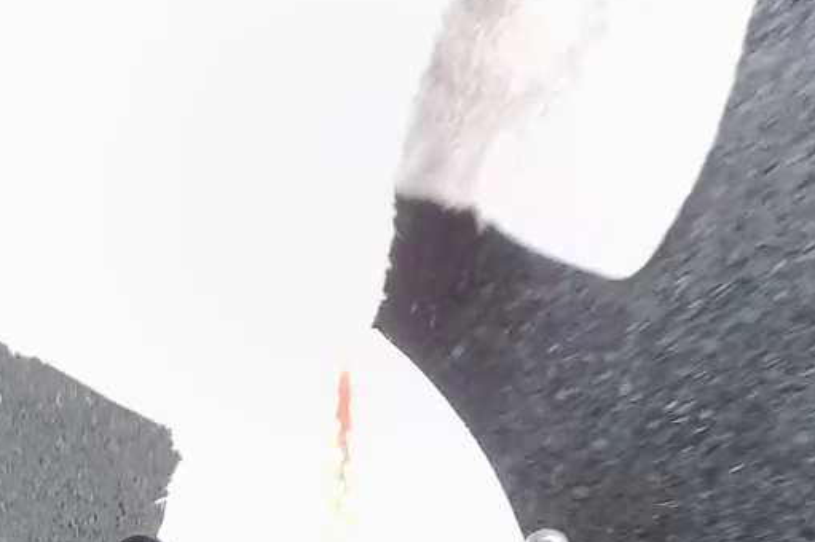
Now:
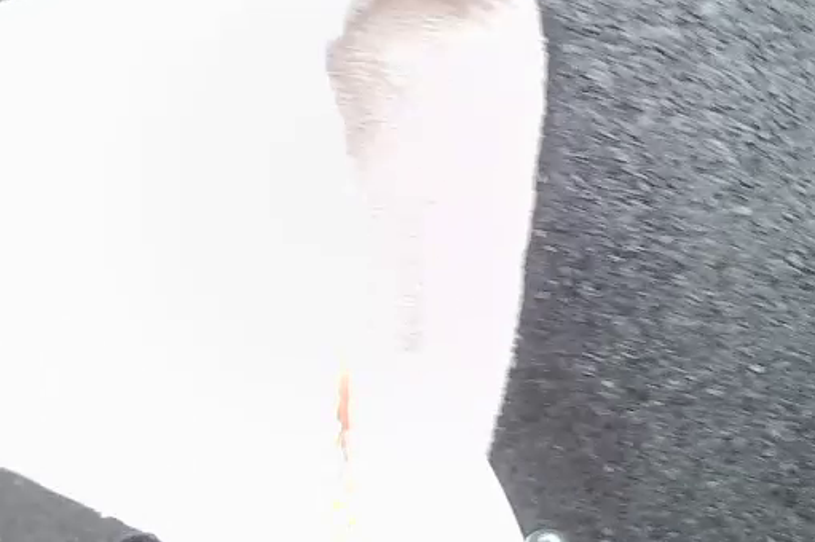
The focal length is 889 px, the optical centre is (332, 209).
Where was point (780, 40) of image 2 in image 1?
out of view
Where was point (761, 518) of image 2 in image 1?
out of view
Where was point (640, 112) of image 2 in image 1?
out of view
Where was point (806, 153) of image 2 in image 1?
out of view
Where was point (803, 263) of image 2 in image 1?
out of view
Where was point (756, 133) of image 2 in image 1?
out of view
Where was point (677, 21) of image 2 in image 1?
out of view
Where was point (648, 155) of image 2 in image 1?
out of view
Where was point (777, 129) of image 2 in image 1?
out of view
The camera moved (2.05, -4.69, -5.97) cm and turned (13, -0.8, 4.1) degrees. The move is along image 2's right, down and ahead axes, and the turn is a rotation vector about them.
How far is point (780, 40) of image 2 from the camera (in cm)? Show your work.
Same point in image 1: out of view, so can't triangulate
Depth ≈ 13.5 cm
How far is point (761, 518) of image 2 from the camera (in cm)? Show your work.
Same point in image 1: out of view, so can't triangulate
Depth ≈ 12.7 cm
